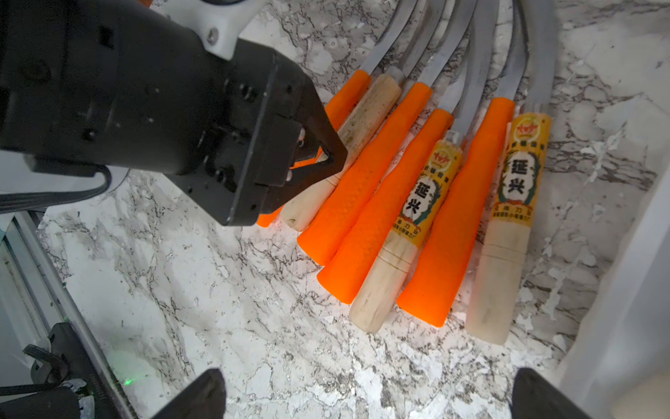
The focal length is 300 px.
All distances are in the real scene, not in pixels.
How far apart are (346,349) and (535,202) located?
0.510 feet

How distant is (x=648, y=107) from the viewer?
0.16 m

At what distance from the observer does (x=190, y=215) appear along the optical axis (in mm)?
313

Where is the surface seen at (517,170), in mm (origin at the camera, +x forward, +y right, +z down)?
(168, 108, -21)

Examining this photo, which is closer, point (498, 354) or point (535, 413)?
point (535, 413)

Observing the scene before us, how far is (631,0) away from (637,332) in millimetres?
185

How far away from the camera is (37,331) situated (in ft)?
1.29

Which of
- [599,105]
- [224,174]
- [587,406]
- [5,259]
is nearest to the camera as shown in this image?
[224,174]

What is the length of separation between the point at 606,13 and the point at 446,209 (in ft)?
0.50

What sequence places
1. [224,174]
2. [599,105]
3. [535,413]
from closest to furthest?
[535,413], [224,174], [599,105]

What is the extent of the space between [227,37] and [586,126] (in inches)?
7.95

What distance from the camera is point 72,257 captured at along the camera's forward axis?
39.6 centimetres

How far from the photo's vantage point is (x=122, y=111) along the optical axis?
0.321ft

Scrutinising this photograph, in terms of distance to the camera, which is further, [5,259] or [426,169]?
[5,259]

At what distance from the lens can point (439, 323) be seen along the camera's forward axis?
179 mm

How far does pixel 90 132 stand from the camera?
0.10 metres

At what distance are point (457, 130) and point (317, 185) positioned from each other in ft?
0.35

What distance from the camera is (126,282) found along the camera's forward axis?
342 millimetres

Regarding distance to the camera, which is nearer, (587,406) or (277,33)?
(587,406)

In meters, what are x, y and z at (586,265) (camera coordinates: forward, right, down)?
(0.160, 0.145, 0.030)

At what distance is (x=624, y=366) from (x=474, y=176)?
0.12 m

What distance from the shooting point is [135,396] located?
30.7 centimetres

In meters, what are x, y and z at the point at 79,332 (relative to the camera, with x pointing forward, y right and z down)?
(0.359, -0.286, 0.129)
